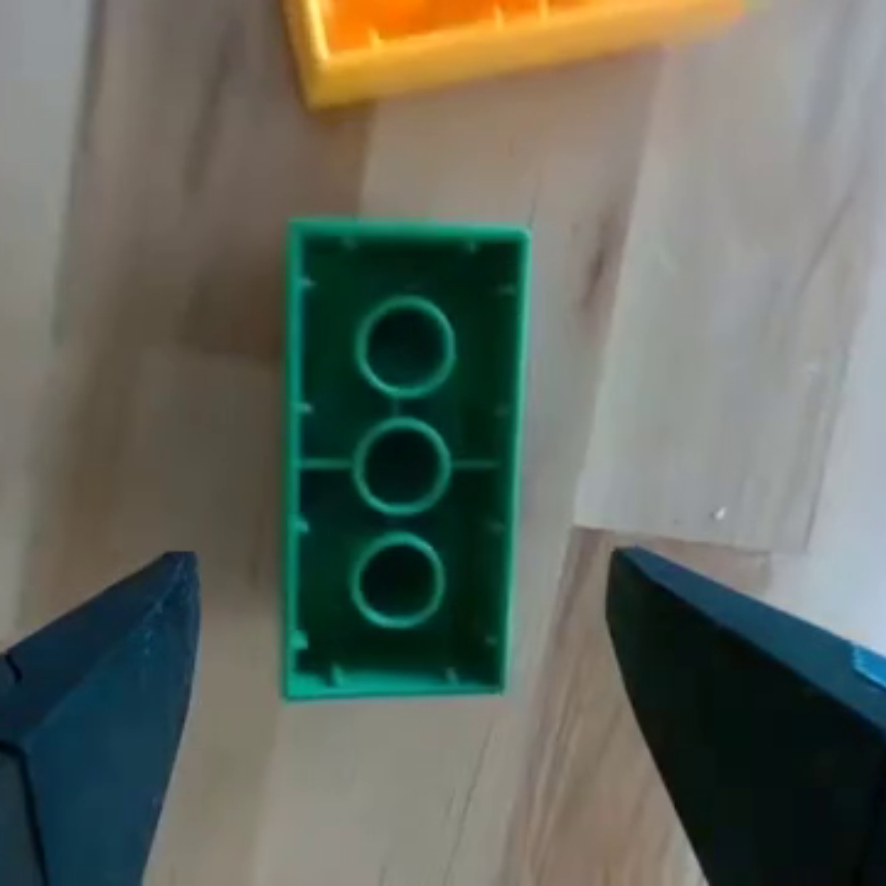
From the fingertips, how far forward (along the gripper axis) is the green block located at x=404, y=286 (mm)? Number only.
13
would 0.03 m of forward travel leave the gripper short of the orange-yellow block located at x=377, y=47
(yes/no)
No
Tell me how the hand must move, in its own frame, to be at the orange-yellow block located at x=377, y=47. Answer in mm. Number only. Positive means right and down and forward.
(-5, -68, 16)
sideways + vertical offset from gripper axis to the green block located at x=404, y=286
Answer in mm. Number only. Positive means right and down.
(-1, -38)
